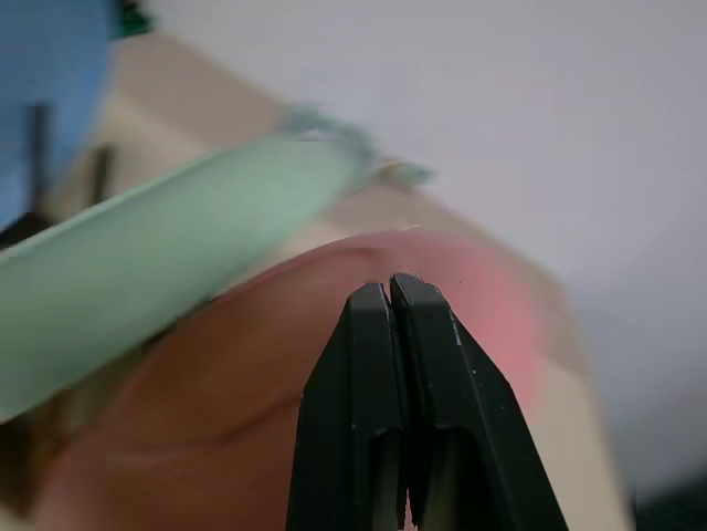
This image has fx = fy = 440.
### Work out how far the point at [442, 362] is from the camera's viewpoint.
The distance from the camera to the point at [442, 362] is 6.6cm.

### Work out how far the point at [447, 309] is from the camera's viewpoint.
The distance from the camera to the point at [447, 309] is 7.6cm.

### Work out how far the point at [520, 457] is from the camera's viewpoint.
The distance from the camera to the point at [520, 457] is 5.7cm.

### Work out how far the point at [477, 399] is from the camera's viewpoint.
The distance from the camera to the point at [477, 399] is 6.2cm.

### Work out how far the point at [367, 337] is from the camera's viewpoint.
The distance from the camera to the point at [367, 337] is 7.2cm.

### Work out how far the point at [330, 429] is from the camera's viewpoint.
The distance from the camera to the point at [330, 429] is 6.0cm.

